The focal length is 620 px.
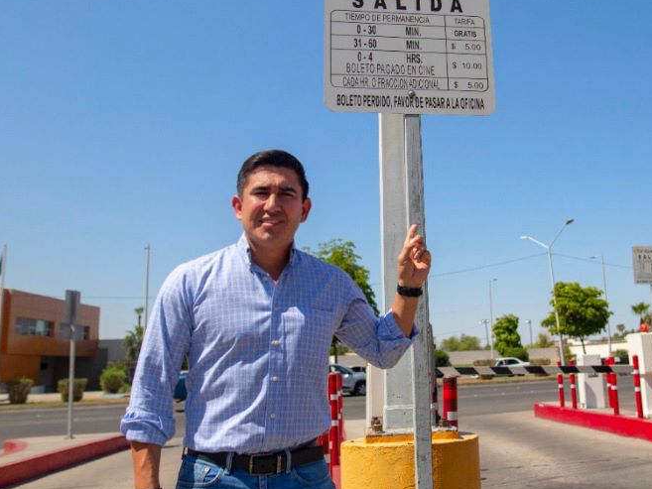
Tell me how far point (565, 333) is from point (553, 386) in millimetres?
19575

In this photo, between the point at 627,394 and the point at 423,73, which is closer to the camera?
the point at 423,73

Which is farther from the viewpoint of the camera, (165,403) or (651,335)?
(651,335)

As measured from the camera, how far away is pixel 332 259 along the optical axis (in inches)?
1245

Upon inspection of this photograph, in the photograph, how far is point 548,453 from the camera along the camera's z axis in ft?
26.2

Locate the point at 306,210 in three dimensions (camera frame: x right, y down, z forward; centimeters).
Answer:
(-7, -12, 227)

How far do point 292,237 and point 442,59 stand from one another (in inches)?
37.1

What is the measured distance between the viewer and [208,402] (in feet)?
6.28

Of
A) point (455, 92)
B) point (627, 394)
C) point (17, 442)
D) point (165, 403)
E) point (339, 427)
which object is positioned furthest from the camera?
point (627, 394)

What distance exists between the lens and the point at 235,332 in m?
1.94

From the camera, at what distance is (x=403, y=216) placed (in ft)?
13.1

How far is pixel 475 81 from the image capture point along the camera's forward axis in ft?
7.85

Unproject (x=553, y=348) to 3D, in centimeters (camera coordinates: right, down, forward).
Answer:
(2409, 1104, 6400)

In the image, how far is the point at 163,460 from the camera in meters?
9.26

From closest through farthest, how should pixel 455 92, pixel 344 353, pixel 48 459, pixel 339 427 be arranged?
pixel 455 92
pixel 339 427
pixel 48 459
pixel 344 353

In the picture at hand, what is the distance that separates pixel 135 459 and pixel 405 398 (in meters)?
2.28

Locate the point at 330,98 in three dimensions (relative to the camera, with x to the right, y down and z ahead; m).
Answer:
(0.02, -0.55, 2.35)

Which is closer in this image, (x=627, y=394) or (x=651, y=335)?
(x=651, y=335)

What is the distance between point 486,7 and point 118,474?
7.90 m

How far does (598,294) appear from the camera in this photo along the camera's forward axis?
4583cm

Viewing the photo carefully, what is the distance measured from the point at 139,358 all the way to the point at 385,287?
6.95 ft

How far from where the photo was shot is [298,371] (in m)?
1.95

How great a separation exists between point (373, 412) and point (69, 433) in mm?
8752
